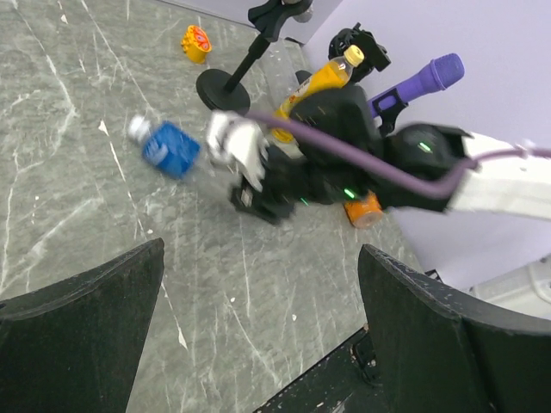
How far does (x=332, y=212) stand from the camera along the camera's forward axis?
68.1 cm

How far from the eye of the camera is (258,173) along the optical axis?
371mm

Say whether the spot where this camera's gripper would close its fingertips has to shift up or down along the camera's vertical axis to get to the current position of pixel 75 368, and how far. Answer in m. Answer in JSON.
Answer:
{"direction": "down", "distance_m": 0.022}

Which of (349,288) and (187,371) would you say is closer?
(187,371)

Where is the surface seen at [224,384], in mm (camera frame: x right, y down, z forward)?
(-60, 211, 402)

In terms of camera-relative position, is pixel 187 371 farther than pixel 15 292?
Yes

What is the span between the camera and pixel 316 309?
21.32 inches

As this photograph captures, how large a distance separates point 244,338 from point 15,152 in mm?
354

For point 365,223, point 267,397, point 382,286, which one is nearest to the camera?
point 382,286

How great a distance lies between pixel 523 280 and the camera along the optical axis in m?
0.42

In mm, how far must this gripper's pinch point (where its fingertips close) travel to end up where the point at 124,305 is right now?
61

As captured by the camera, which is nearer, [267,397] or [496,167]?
[496,167]

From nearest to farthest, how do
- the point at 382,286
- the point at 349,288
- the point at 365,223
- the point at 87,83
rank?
the point at 382,286, the point at 87,83, the point at 349,288, the point at 365,223

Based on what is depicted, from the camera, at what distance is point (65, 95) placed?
44.6cm

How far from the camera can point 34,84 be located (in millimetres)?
428

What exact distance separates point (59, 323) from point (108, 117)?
46.2cm

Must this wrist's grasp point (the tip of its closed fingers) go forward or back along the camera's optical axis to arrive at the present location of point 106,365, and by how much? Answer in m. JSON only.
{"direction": "back", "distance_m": 0.051}

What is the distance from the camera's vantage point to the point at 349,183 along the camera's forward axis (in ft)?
1.09

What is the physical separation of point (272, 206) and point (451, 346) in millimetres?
329

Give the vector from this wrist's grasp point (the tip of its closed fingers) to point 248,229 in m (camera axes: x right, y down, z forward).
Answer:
(-0.035, 0.015, 0.382)

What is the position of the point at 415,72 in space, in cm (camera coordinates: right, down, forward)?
(32.3, -31.2, 76.7)

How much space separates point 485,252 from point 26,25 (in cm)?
91.8

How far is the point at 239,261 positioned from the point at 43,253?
0.24m

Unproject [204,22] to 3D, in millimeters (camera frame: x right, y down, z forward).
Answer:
(-148, -395, 710)

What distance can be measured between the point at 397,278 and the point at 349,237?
0.59 metres

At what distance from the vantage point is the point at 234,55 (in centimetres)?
72.1

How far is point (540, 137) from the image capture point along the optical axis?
63.2cm
